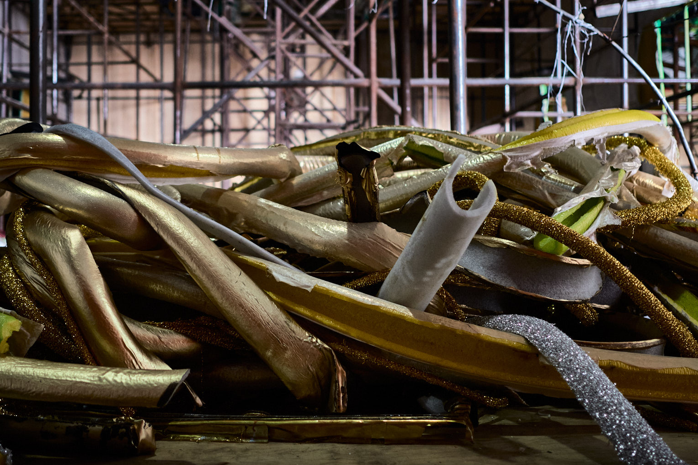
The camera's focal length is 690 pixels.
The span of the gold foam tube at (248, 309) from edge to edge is 0.08 m.
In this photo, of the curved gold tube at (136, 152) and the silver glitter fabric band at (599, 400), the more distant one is the curved gold tube.
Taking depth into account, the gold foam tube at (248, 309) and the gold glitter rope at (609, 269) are 0.74 m apart.
